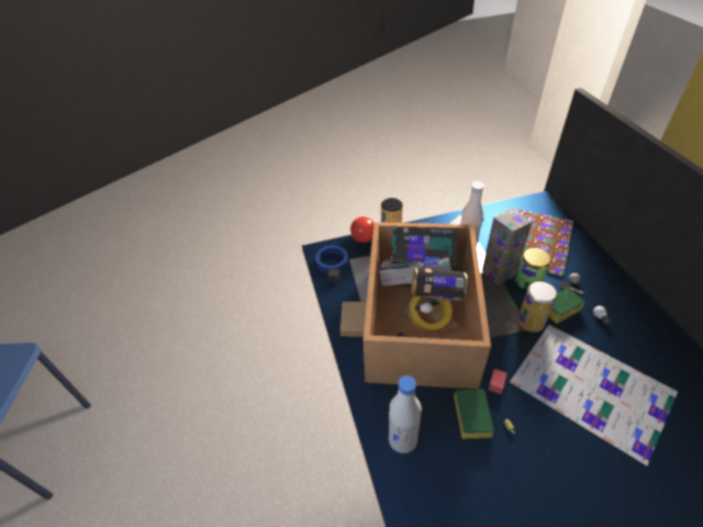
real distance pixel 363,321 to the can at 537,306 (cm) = 42.4
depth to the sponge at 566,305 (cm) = 116.3
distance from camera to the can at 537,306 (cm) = 108.4
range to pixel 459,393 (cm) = 101.4
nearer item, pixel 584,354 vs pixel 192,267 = pixel 584,354
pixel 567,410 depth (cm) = 100.6
